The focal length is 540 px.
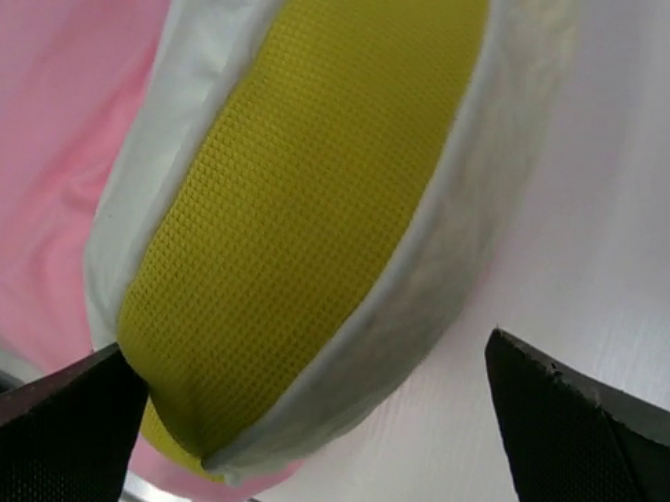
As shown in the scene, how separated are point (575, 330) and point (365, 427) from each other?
0.15 metres

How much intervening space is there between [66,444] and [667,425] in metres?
0.10

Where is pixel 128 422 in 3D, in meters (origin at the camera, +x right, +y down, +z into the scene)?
(-0.050, 0.041, 0.128)

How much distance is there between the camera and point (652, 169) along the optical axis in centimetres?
32.9

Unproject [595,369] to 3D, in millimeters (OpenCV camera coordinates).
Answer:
(161, 73, 330)

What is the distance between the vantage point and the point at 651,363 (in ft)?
1.05

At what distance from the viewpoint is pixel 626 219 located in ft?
1.09

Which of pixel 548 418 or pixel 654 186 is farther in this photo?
pixel 654 186

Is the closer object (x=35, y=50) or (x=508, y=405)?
(x=508, y=405)

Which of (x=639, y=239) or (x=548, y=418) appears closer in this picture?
(x=548, y=418)

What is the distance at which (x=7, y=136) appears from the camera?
388mm

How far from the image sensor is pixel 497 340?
0.14 m

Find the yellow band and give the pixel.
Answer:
[318, 165]

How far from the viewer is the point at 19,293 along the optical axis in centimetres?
37.5

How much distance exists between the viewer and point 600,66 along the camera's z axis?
1.125 feet

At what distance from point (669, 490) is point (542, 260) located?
11.39 inches

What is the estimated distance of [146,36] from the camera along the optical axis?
347 millimetres

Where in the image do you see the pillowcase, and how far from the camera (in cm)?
[50, 138], 37.0 cm

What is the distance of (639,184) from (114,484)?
1.083 ft
